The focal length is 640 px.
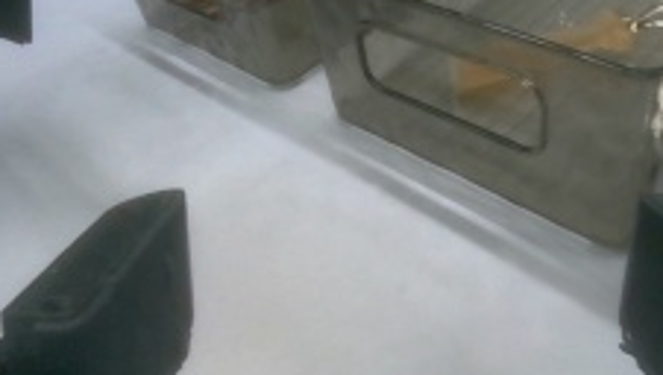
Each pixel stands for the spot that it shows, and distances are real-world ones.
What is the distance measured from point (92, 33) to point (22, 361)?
398 mm

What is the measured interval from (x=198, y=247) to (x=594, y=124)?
0.521 ft

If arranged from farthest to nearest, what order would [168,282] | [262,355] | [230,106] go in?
[230,106] > [262,355] > [168,282]

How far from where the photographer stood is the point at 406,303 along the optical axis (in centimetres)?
22.1

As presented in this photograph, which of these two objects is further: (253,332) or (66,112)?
(66,112)

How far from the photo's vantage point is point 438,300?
0.22 metres

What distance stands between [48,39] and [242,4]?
19.8 cm

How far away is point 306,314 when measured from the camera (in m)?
0.23

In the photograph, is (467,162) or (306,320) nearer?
(306,320)

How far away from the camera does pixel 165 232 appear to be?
0.09m

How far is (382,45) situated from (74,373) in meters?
0.20

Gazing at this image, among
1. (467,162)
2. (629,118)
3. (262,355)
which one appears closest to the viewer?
(629,118)

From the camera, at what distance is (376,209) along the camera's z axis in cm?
25.6

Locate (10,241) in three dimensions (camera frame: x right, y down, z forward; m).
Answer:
(-0.145, 0.025, 0.290)

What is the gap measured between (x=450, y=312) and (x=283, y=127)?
0.13 metres

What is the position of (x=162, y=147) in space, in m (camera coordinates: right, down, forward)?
(-0.083, -0.020, 0.317)

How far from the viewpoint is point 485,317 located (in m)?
0.21

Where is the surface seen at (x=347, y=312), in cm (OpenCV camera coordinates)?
(0.6, 4.4, 22.3)

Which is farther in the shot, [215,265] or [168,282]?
[215,265]

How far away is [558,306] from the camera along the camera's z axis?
0.21 meters

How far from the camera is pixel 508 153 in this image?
0.22 m

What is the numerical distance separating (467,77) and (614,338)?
13.3 cm

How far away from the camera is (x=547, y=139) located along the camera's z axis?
0.666 ft
